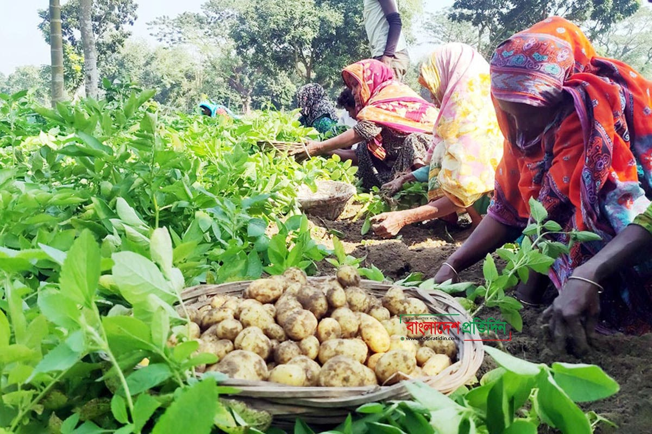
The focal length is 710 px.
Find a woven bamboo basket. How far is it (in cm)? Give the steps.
Position in the image: (346, 397)
Endpoints: (224, 381), (482, 358)
Span in pixels = sqrt((482 - 224)**2 + (381 - 358)**2) = 259 px
Real span ~ 45.9 cm
Distance = focal length * real span / span in pixels = 710 * 45.9 / 259 = 125.8 cm
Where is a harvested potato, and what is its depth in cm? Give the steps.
Position in the image: (242, 365)
Endpoints: (209, 366), (267, 368)
Span in pixels = sqrt((267 - 209)**2 + (368 - 366)**2) = 58 px
Real span ~ 10.6 cm
Distance = focal length * real span / span in pixels = 710 * 10.6 / 58 = 129.8 cm
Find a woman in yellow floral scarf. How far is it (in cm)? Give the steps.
Position in the image: (453, 140)
Endpoints: (438, 217), (473, 49)
Span in pixels = sqrt((473 - 438)**2 + (217 - 49)**2) = 172 px
Real span ~ 77.7 cm
Distance = focal length * real span / span in pixels = 710 * 77.7 / 172 = 320.7 cm
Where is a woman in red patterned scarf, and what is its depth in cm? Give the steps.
Position in the image: (383, 124)
Endpoints: (377, 61), (388, 180)
Span in pixels = sqrt((388 - 377)**2 + (180 - 61)**2) = 120 px
Real span ~ 72.4 cm
Distance = focal length * real span / span in pixels = 710 * 72.4 / 120 = 428.4 cm
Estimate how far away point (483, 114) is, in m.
3.207
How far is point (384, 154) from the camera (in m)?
4.358
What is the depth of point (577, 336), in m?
1.783
